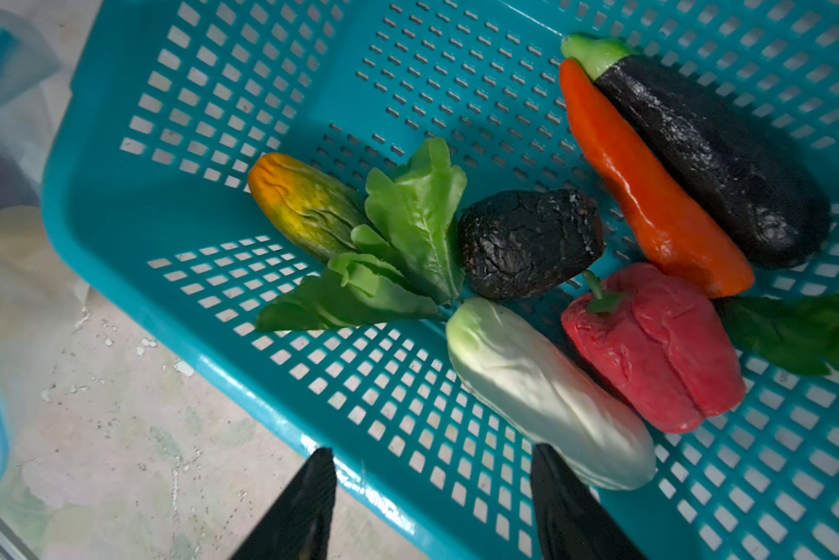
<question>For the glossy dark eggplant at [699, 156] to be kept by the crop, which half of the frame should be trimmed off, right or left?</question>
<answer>Left.</answer>
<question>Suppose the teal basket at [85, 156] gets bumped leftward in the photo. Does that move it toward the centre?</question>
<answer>No.</answer>
